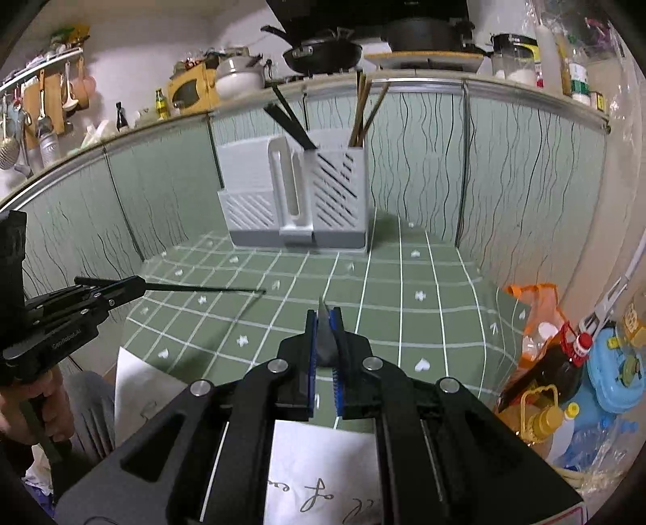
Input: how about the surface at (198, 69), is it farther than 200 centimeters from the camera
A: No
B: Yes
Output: A: No
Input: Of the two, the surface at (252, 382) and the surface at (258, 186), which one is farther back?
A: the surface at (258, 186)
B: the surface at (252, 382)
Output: A: the surface at (258, 186)
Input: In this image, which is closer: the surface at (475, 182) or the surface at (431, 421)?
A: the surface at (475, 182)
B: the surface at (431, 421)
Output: B: the surface at (431, 421)
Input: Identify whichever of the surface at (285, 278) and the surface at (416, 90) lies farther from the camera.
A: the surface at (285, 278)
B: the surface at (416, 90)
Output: B: the surface at (416, 90)
